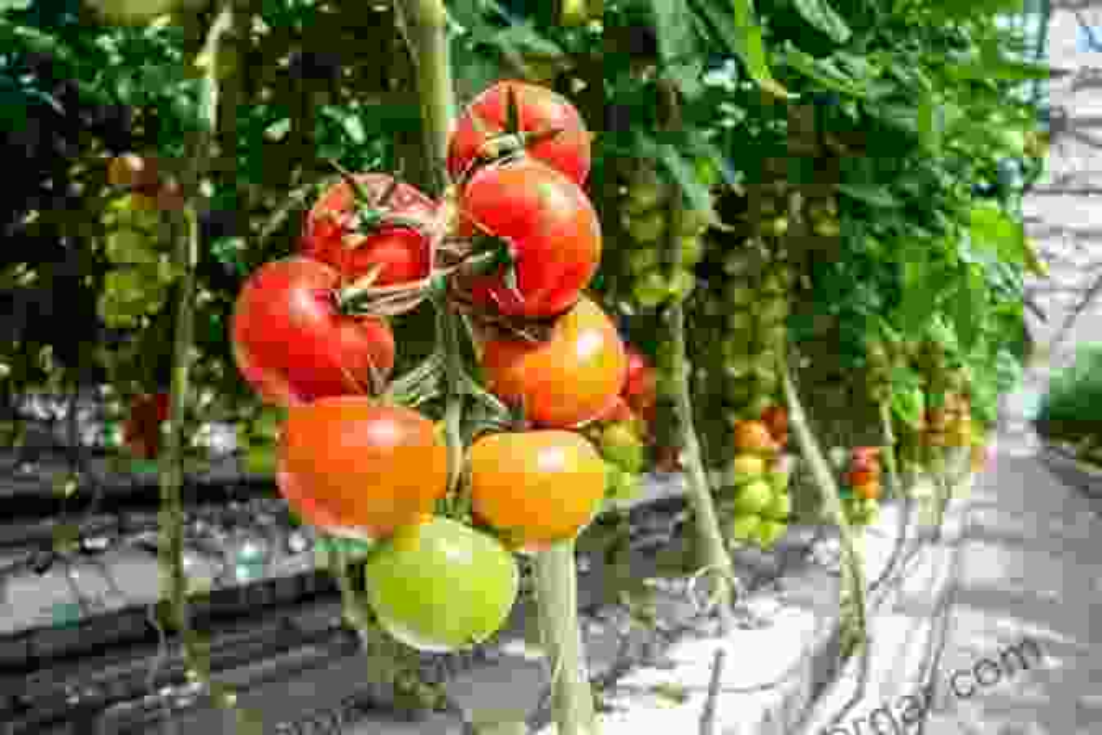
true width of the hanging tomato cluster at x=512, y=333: 17 centimeters.
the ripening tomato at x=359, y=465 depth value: 64 centimeters.
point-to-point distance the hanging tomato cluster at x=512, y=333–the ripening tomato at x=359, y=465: 10 centimeters.
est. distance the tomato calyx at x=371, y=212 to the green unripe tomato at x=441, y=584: 15 centimeters.
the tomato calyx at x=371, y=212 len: 5 centimeters.
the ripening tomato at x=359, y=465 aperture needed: 7 centimeters.
